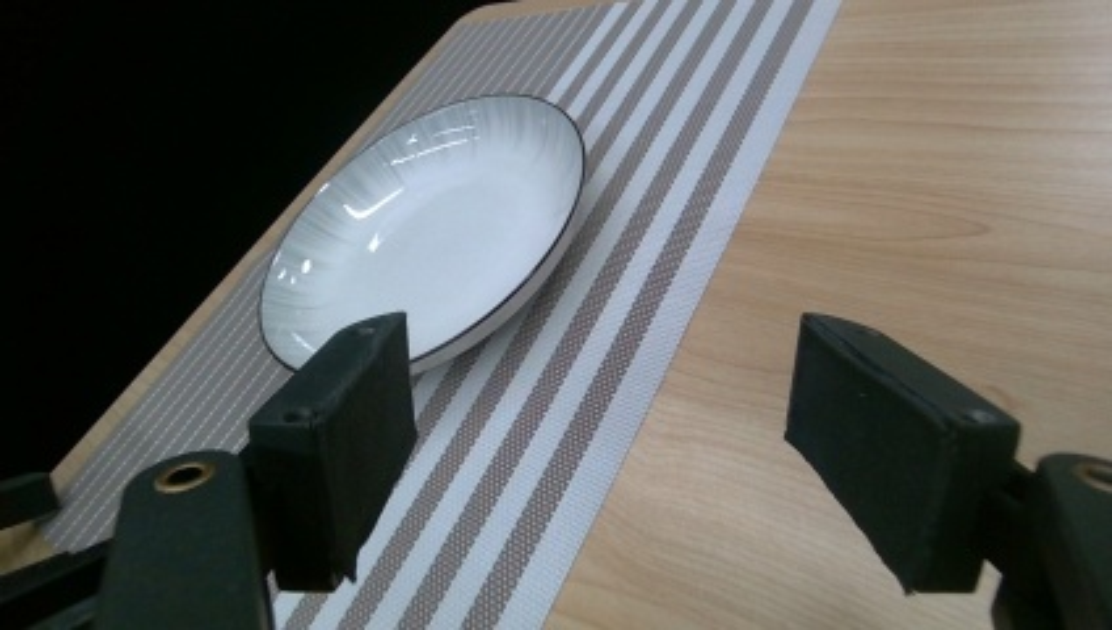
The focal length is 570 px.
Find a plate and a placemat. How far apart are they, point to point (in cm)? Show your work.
Plate: at (431, 237), depth ~ 31.3 cm
Placemat: at (672, 74), depth ~ 31.2 cm
Gap in the image plane ~ 16.0 cm
Depth gap = 31.3 - 31.2 = 0.1 cm
Distance = sqrt(gap in the image plane**2 + depth gap**2) = sqrt(16.0**2 + 0.1**2) = 16.0 cm
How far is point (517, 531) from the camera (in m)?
0.20
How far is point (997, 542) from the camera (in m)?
0.07
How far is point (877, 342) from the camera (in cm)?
8.4
